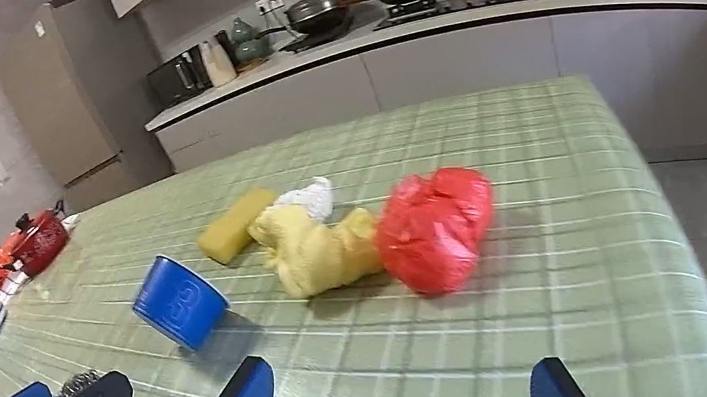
1. To grasp the red bag located at (x=434, y=220), what opening width is needed?
a: 7.1 cm
b: 4.6 cm
c: 2.0 cm
d: 3.0 cm
a: 7.1 cm
2. Estimate the distance from the camera to the red bag located at (x=434, y=220).
a: 13.4 cm
b: 19.0 cm
c: 27.0 cm
d: 38.4 cm
c: 27.0 cm
3. What depth does the camera see the blue can located at (x=176, y=301) at?
a: 28.2 cm
b: 12.8 cm
a: 28.2 cm
